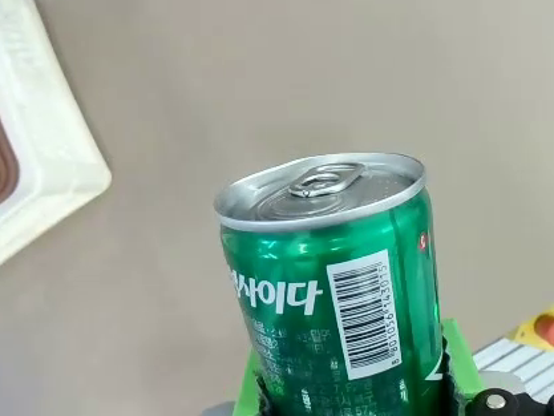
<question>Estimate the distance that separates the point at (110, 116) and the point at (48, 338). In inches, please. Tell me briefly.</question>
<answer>Looks like 9.8 inches.</answer>
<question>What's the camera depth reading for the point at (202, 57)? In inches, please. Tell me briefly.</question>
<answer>About 18.5 inches from the camera.</answer>
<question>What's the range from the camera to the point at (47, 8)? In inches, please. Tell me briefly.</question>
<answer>That's 18.3 inches.</answer>
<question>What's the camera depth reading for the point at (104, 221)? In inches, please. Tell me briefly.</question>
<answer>Depth: 18.8 inches.</answer>
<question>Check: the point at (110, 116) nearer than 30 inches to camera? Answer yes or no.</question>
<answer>Yes</answer>
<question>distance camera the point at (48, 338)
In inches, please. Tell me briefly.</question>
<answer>19.1 inches from the camera.</answer>
